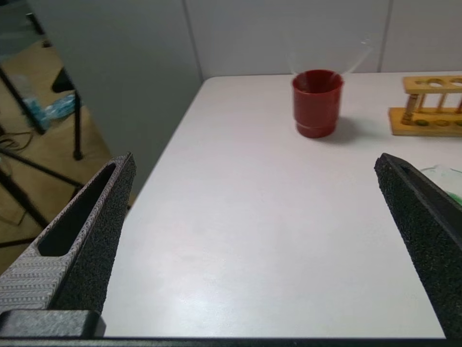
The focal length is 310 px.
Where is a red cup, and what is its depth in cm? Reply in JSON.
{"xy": [317, 83], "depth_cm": 53.8}
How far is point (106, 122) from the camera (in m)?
1.01
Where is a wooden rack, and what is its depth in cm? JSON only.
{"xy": [418, 119], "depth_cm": 51.0}
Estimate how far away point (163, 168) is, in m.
0.54
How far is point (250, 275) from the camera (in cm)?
37.5
